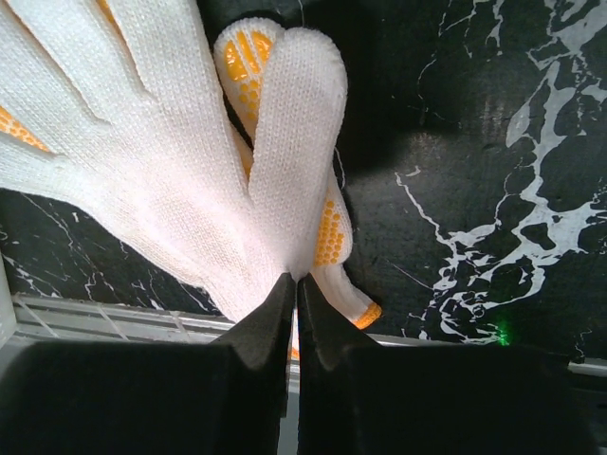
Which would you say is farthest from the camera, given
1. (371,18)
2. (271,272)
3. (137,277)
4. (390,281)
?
(137,277)

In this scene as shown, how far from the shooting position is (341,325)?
0.089 metres

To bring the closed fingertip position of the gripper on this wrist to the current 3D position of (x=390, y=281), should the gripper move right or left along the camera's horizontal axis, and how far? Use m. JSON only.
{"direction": "right", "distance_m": 0.049}

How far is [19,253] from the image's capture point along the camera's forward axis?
0.274 meters

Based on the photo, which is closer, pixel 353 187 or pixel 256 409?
pixel 256 409

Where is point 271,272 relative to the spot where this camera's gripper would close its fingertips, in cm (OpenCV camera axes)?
(-1.2, -0.2, 1.4)

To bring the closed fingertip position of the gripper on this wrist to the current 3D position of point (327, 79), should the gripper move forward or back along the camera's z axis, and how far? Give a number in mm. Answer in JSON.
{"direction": "back", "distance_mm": 29}

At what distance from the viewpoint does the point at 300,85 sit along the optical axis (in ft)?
0.402

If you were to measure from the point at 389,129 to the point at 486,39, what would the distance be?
0.139ft

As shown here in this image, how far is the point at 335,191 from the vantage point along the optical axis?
0.512 ft

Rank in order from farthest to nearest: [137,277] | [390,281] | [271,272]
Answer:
[137,277]
[390,281]
[271,272]

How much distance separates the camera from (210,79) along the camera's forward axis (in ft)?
0.436

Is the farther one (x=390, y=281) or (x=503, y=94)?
(x=390, y=281)

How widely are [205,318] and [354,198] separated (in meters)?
0.163

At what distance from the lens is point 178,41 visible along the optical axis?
0.420 ft

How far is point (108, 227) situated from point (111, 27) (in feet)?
0.320

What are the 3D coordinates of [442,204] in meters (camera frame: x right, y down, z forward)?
(0.060, -0.012, 0.161)

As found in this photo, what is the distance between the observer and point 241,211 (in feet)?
0.508

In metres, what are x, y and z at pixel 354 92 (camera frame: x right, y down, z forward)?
(0.018, -0.051, 0.137)

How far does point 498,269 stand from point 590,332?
67 millimetres

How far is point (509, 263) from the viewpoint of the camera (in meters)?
0.174

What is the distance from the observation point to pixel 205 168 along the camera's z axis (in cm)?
14.9

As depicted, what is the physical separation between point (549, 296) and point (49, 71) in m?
0.242

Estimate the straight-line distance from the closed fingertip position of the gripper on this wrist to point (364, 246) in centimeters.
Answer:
5.2

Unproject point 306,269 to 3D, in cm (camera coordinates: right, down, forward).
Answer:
(0.1, 1.6, 15.8)

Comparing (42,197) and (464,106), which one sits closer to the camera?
(464,106)
